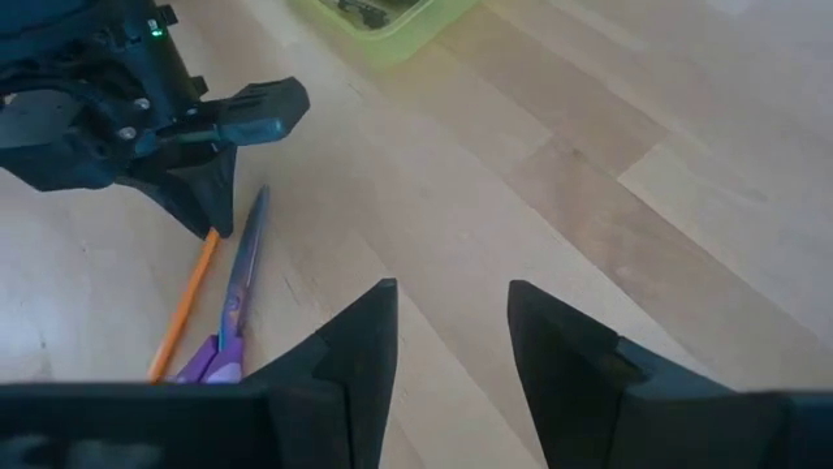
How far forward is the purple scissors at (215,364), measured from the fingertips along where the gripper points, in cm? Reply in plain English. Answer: Looking down the gripper's axis, the fingertips are behind the purple scissors at (215,364) by 11.9 centimetres.
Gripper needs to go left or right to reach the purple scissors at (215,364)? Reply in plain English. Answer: From the hand's current position, the purple scissors at (215,364) is to the left.
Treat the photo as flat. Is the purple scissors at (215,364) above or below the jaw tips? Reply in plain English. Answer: In the photo, the purple scissors at (215,364) is below the jaw tips.
